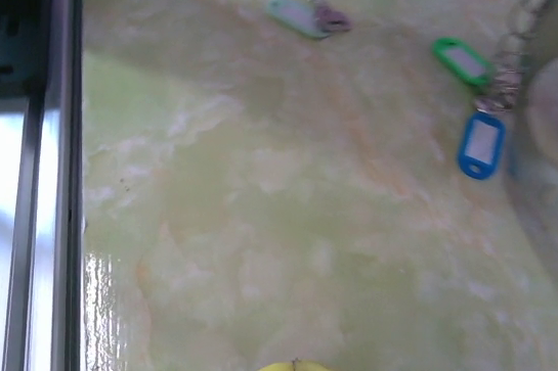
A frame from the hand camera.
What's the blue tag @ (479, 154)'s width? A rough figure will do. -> I'd estimate 23 mm.
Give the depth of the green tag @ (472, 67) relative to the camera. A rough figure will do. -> Approximately 260 mm.
